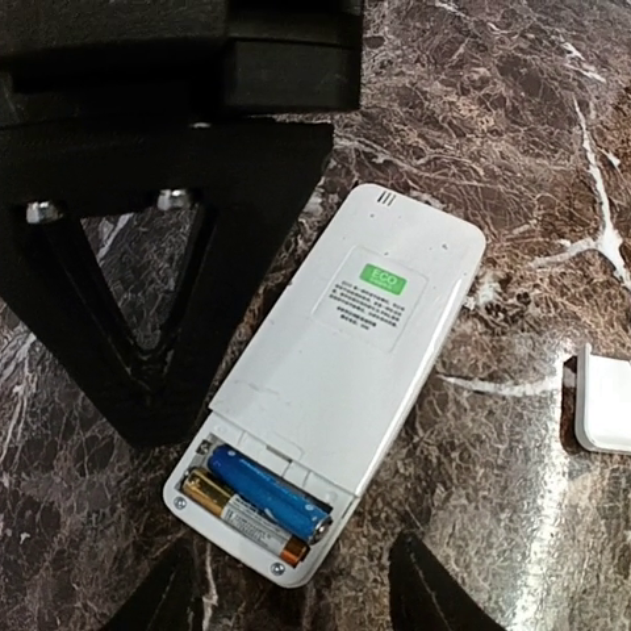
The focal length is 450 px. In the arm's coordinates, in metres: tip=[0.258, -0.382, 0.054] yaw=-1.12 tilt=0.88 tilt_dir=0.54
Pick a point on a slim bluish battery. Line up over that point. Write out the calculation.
Slim bluish battery: at (284, 505)
Spot straight below the gripper: (307, 549)
Error right in the picture ≈ -0.007 m
Error up in the picture ≈ 0.013 m
Picture right, in the arm's axes = (cos(yaw), sin(yaw)) = (cos(-1.12), sin(-1.12)) = (0.436, -0.900)
Picture up, in the arm's axes = (-sin(yaw), cos(yaw)) = (0.900, 0.436)
Move = error right × picture right + error up × picture up = -0.007 × (0.436, -0.900) + 0.013 × (0.900, 0.436) = (0.009, 0.012) m
Goal = tip + move = (0.258, -0.382) + (0.009, 0.012) = (0.267, -0.370) m
Distance to move = √(0.009² + 0.012²) = 0.015 m
Lined up before the move (within 0.02 m)? 0.015 < 0.02, so yes
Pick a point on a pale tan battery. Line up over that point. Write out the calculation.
Pale tan battery: at (201, 487)
Spot straight below the gripper: (307, 549)
Error right in the picture ≈ -0.033 m
Error up in the picture ≈ 0.019 m
Picture right, in the arm's axes = (cos(yaw), sin(yaw)) = (cos(-1.12), sin(-1.12)) = (0.436, -0.900)
Picture up, in the arm's axes = (-sin(yaw), cos(yaw)) = (0.900, 0.436)
Move = error right × picture right + error up × picture up = -0.033 × (0.436, -0.900) + 0.019 × (0.900, 0.436) = (0.003, 0.038) m
Goal = tip + move = (0.258, -0.382) + (0.003, 0.038) = (0.261, -0.344) m
Distance to move = √(0.003² + 0.038²) = 0.038 m
Lined up before the move (within 0.02 m)? 0.038 ≥ 0.02, so no
